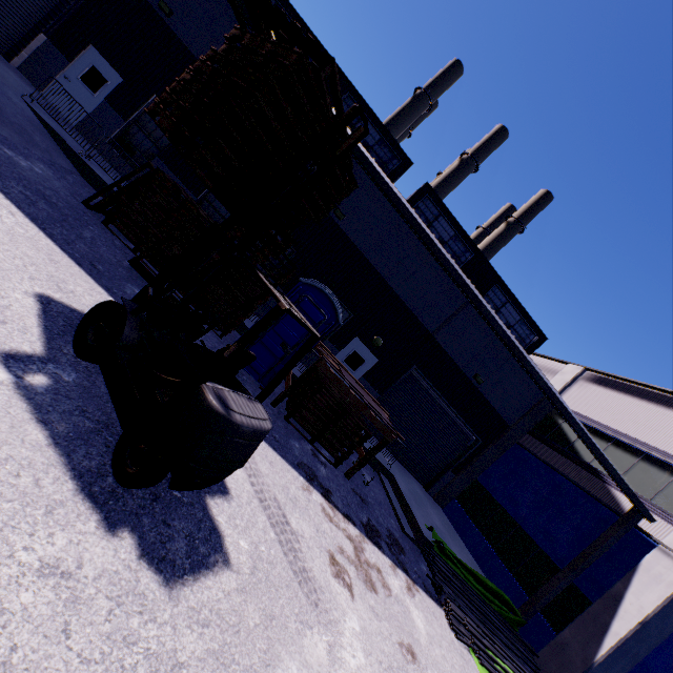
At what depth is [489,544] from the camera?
44.0ft

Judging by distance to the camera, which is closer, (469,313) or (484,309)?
(484,309)

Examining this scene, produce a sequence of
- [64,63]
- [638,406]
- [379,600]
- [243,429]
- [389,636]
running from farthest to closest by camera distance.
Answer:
[638,406], [64,63], [379,600], [389,636], [243,429]

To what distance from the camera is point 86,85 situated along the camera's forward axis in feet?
39.8

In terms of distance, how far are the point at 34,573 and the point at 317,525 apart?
417 cm

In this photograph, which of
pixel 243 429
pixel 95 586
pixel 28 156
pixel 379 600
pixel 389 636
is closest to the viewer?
pixel 95 586

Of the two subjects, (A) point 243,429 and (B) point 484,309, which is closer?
(A) point 243,429

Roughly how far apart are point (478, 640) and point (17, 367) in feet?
31.5

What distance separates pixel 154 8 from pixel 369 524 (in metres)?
18.0

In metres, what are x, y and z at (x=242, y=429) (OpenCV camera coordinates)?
(-0.90, 0.89, 3.22)

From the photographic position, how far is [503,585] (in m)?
11.9

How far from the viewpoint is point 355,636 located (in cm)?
426

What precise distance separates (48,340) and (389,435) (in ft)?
23.7

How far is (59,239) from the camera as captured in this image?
5.77 m

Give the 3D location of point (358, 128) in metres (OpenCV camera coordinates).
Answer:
(0.30, -2.88, 4.66)

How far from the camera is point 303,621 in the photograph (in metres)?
3.71

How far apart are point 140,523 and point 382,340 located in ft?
40.3

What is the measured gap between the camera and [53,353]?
3.66 meters

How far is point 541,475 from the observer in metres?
14.0

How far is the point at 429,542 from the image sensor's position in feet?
30.8

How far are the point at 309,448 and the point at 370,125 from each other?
607 inches

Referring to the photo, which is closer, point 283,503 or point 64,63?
point 283,503

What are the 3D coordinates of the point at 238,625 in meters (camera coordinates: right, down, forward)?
(-0.88, 2.60, 3.03)
